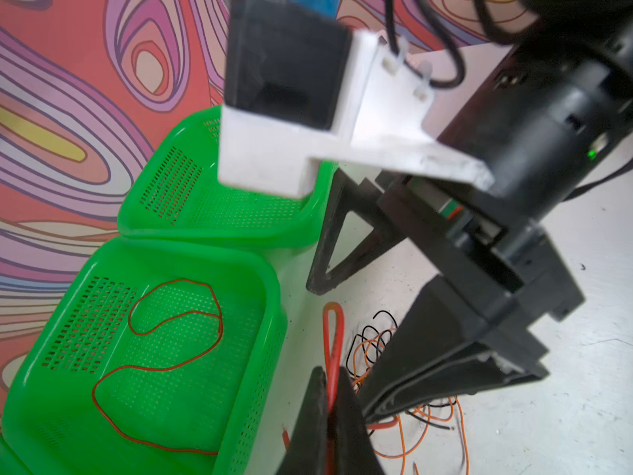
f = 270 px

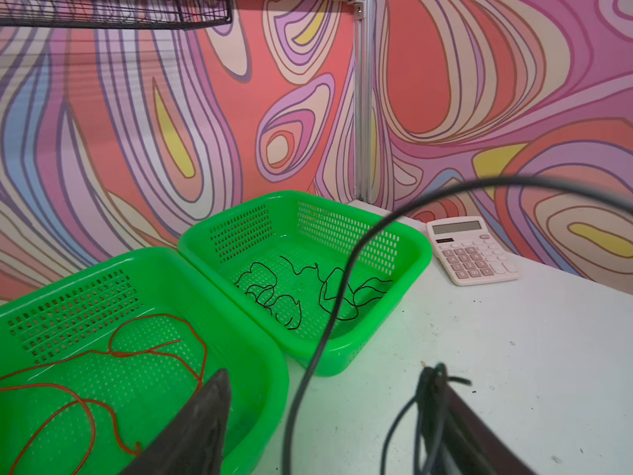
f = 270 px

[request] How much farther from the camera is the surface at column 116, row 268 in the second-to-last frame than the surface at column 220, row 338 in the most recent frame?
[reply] 123 mm
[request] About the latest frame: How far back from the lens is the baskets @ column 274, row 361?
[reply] 250 mm
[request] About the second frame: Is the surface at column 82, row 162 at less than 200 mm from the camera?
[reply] no
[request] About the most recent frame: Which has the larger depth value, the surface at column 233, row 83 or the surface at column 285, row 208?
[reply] the surface at column 285, row 208
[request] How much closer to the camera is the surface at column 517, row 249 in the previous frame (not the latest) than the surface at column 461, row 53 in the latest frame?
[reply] 420 mm
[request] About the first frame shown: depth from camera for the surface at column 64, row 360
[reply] 415 mm
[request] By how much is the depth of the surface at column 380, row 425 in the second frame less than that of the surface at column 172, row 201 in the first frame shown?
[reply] 237 mm
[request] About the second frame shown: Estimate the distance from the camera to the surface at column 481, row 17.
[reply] 451 mm
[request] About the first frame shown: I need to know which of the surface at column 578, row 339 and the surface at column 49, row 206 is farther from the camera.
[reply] the surface at column 49, row 206
